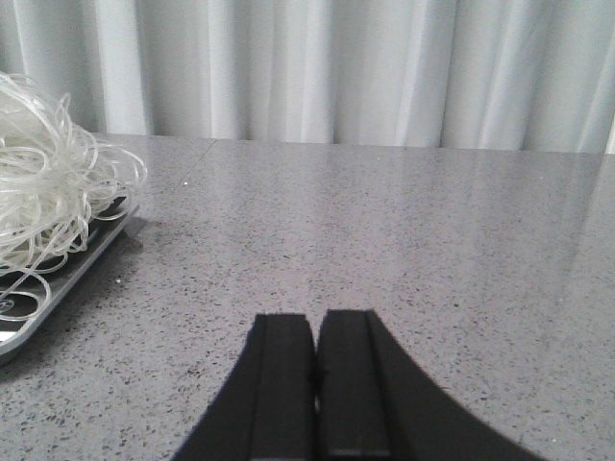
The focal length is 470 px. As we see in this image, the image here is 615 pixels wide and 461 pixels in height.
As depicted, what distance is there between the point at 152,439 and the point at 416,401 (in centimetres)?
16.6

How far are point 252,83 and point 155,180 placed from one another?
238 mm

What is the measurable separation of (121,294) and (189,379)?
0.10 m

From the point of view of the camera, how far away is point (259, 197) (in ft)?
1.56

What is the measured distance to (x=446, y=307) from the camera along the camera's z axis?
302 mm

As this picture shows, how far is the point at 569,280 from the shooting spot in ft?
1.12

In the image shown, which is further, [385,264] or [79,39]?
[79,39]

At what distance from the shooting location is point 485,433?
6.6 centimetres

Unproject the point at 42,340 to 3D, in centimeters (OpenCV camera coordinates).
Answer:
(-14.2, 6.6, 25.9)

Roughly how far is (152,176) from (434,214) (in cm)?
30.3

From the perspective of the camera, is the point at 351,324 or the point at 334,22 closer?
the point at 351,324

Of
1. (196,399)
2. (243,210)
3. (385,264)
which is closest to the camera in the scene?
(196,399)

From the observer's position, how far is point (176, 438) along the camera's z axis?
0.666 ft

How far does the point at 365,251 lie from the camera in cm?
37.3

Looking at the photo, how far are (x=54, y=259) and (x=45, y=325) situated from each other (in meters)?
0.04

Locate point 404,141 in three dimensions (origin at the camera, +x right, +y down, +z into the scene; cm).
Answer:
(14.4, -11.3, 68.7)

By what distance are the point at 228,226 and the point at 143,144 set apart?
301mm

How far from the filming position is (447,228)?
1.378ft

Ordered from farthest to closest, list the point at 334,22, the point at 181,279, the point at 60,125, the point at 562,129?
the point at 562,129, the point at 334,22, the point at 181,279, the point at 60,125

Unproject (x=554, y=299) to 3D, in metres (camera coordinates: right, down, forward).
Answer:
(0.166, 0.053, 0.317)

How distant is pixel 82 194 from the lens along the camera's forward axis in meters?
0.30

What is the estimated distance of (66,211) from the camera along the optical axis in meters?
0.28

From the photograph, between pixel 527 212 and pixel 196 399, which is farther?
pixel 527 212
